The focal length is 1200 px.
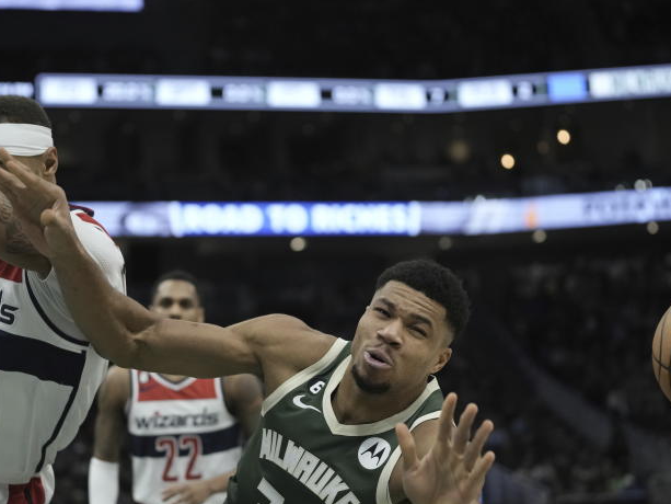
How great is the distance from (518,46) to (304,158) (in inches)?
273

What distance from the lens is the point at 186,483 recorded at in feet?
21.8

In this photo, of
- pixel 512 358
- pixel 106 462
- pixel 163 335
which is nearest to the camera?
pixel 163 335

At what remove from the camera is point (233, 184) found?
91.1 feet

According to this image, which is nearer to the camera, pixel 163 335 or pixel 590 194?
pixel 163 335

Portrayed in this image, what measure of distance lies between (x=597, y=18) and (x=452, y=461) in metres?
30.3

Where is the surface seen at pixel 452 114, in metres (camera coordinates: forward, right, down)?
(30.26, 2.92, -3.44)

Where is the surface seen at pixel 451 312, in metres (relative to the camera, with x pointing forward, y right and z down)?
(4.16, 0.40, 0.21)

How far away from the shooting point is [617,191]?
1116 inches

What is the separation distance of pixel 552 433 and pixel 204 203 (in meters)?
9.17

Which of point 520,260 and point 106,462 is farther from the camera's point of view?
point 520,260

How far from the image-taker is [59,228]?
3593mm

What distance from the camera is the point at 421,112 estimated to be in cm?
2944

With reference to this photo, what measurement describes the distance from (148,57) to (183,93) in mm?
3542

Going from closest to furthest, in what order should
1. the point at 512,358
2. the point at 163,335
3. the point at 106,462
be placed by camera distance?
the point at 163,335 → the point at 106,462 → the point at 512,358

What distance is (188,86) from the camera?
2819cm

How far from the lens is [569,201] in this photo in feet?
93.4

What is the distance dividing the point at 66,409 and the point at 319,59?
2875 cm

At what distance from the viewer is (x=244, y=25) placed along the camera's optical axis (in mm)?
33392

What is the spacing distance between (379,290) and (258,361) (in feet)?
1.61

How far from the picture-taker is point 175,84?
92.2 feet

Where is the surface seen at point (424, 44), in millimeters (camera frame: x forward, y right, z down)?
(32442, 2375, -5566)

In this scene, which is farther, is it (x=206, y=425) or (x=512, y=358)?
(x=512, y=358)
